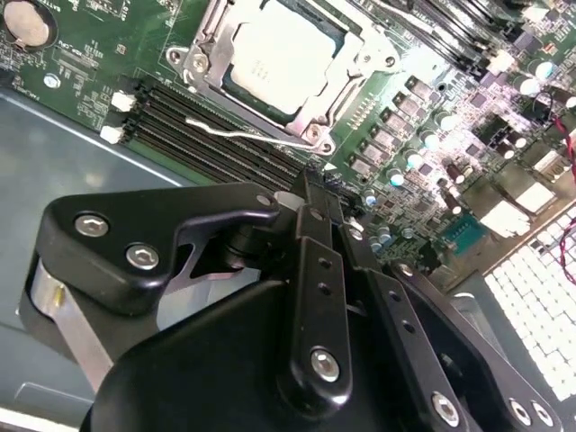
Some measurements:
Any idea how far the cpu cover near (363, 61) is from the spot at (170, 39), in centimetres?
9.7 cm.

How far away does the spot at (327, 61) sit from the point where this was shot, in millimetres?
175 mm.

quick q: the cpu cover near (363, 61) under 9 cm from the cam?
No.

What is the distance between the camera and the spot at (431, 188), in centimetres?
22.1 cm.

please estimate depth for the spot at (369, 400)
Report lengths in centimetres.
6.8 cm.

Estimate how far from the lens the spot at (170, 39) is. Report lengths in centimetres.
17.7 cm.

